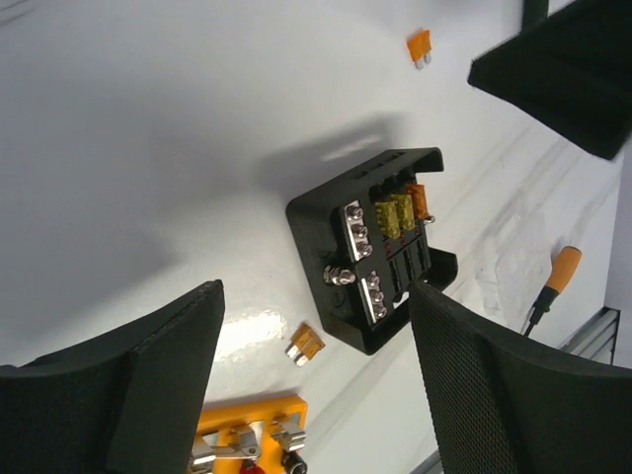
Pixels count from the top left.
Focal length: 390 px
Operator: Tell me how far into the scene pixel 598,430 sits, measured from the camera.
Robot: In camera coordinates, pixel 598,430 has a depth of 5.2 cm.
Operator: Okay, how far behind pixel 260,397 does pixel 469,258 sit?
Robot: The depth gap between pixel 260,397 and the farther pixel 469,258 is 11.2 cm.
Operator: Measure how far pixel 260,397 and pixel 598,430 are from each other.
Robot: Pixel 598,430 lies at a distance from pixel 260,397 of about 17.3 cm.
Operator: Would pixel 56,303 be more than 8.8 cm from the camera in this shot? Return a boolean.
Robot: True
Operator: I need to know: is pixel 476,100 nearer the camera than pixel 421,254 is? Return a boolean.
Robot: False
